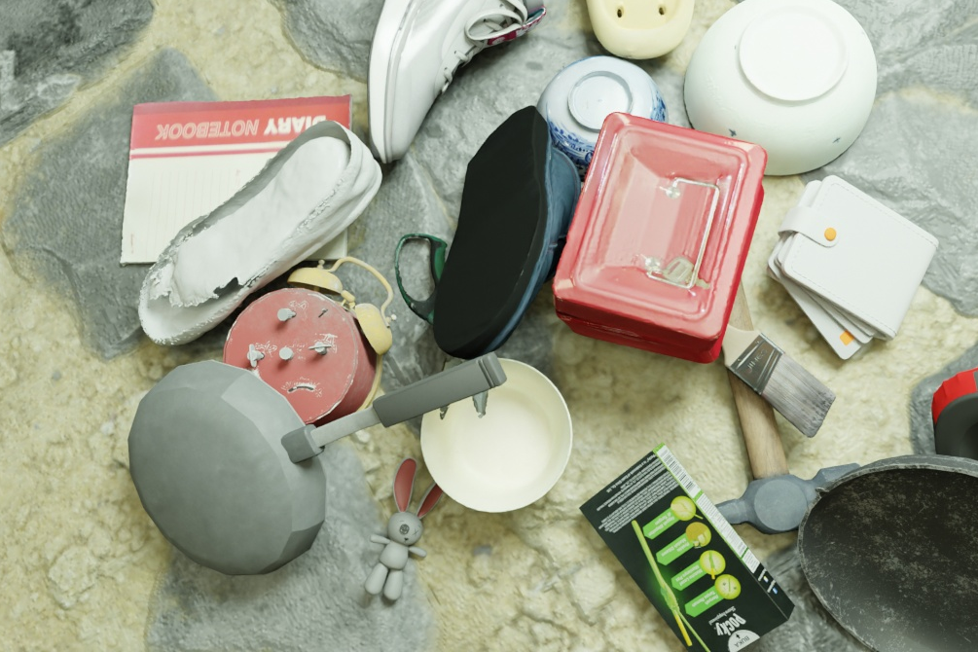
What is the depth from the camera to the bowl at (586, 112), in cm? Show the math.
Edges: (553, 141), (652, 78)
Actual span across the line of sight ~ 9.8 cm
Apparent span = sqrt((652 - 553)**2 + (141 - 78)**2) = 117 px
Focal length ~ 890 px
Depth = focal length * actual span / apparent span = 890 * 9.8 / 117 = 74.5 cm
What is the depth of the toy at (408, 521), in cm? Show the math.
Edges: (416, 462), (365, 591)
Actual span across the line of sight ~ 11.0 cm
Apparent span = sqrt((416 - 365)**2 + (591 - 462)**2) = 139 px
Depth = focal length * actual span / apparent span = 890 * 11.0 / 139 = 70.4 cm
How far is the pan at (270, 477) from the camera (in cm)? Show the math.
Edges: (145, 394), (500, 385)
Actual span across the line of sight ~ 25.6 cm
Apparent span = sqrt((500 - 145)**2 + (394 - 385)**2) = 355 px
Depth = focal length * actual span / apparent span = 890 * 25.6 / 355 = 64.2 cm
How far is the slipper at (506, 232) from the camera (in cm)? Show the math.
Edges: (538, 111), (456, 358)
Actual span across the line of sight ~ 19.6 cm
Apparent span = sqrt((538 - 456)**2 + (358 - 111)**2) = 260 px
Depth = focal length * actual span / apparent span = 890 * 19.6 / 260 = 67.1 cm
